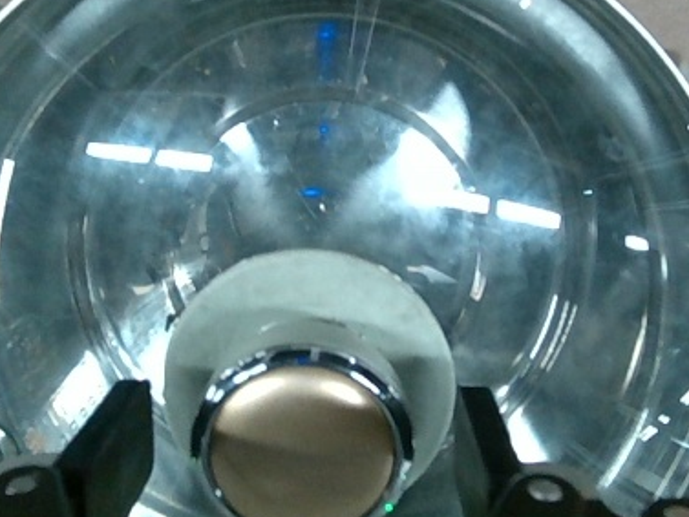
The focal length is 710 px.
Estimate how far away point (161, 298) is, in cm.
27.4
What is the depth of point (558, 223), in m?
0.27
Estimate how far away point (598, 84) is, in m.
0.20
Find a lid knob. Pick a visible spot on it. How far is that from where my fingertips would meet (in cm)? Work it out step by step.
Where the fingertips would meet: pixel (303, 438), depth ≈ 16.4 cm
Lid knob: pixel (302, 443), depth ≈ 14.0 cm
Ahead = object depth − fingertip depth = 14.0 − 16.4 = -2.4 cm
Right of the fingertips ≈ 0.1 cm
Down from the fingertips ≈ -0.8 cm
Straight-line distance = √(ahead² + right² + down²) = √((-2.4)² + 0.1² + (-0.8)²) = 2.5 cm
